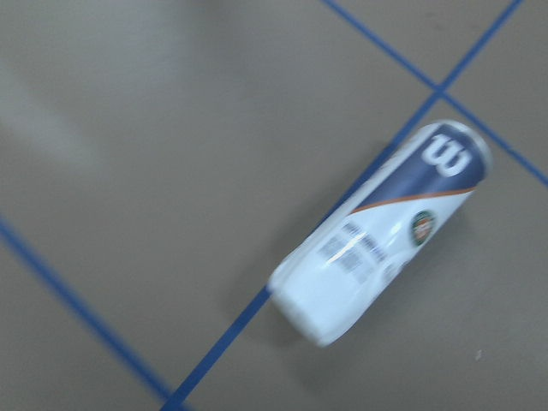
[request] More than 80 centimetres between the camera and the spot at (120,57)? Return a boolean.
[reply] false
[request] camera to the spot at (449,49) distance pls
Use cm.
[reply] 46.6 centimetres
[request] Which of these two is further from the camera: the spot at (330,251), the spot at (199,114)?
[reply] the spot at (199,114)
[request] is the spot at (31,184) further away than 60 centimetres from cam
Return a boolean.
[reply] false
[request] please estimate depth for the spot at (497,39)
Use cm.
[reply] 48.0 centimetres
